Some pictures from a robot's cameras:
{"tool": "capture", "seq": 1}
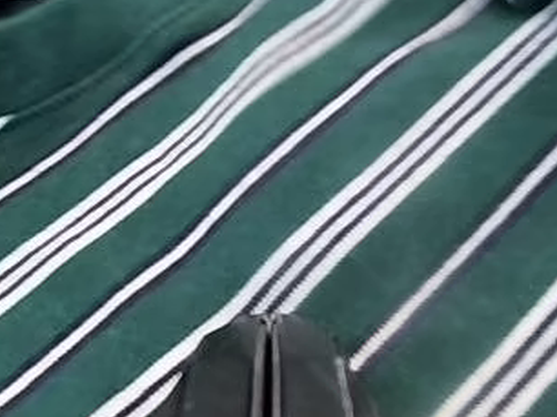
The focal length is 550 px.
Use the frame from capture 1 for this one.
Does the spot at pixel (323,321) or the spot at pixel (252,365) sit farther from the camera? The more distant is the spot at pixel (323,321).
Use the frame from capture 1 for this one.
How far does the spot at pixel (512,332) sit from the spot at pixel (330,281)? Approximately 1.3 inches.
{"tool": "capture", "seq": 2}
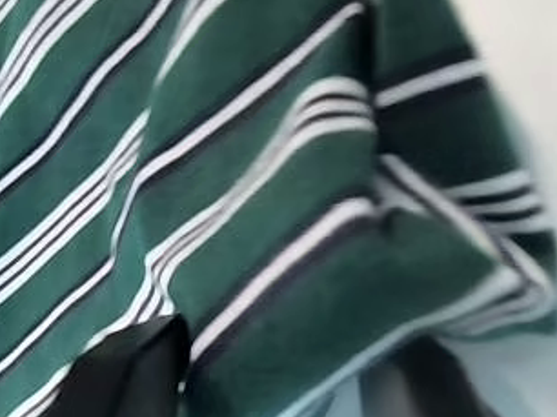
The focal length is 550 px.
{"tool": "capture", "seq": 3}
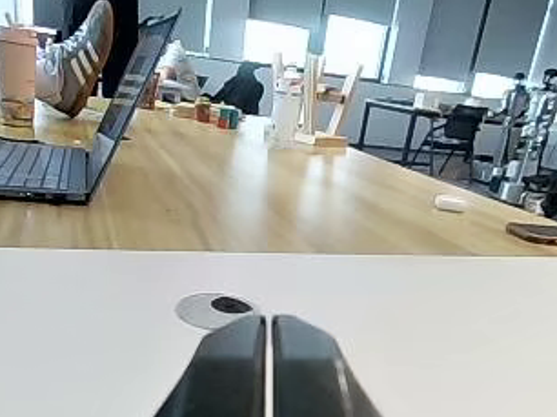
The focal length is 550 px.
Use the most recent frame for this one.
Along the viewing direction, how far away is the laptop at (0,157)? The camera is 25.6 inches from the laptop at (0,157).
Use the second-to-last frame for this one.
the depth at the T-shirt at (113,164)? I'd estimate 5.5 inches.
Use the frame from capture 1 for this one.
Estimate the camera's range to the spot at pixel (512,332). Somewhere near 3.6 inches.
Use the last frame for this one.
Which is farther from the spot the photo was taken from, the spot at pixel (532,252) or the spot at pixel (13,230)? Looks like the spot at pixel (532,252).
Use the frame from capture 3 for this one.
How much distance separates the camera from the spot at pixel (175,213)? Approximately 22.3 inches.
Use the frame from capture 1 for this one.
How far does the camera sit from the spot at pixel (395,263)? 4.1 inches from the camera.
